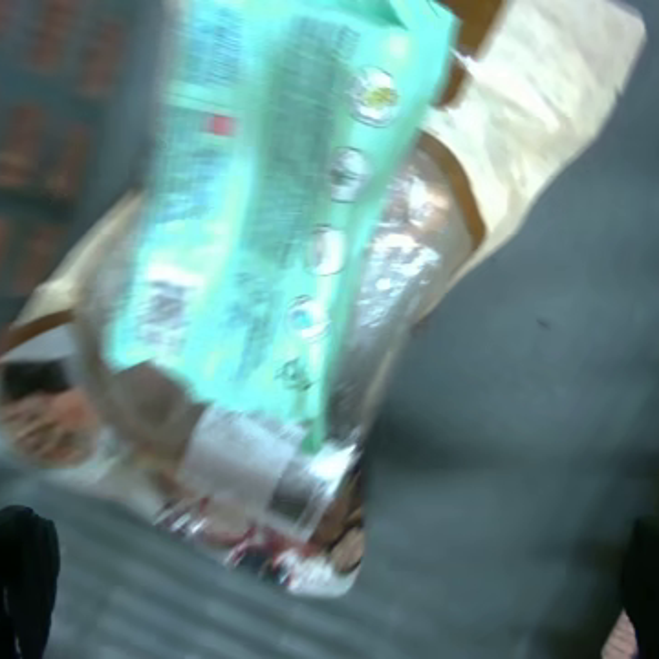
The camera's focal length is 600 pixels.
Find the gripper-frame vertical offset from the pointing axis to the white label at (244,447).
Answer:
down 4.5 cm
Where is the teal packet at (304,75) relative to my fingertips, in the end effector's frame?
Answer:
left 0.6 cm, up 6.4 cm and forward 8.6 cm
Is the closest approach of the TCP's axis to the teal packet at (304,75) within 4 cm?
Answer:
no
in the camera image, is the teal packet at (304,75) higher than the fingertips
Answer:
yes
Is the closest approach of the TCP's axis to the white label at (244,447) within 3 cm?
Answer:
no
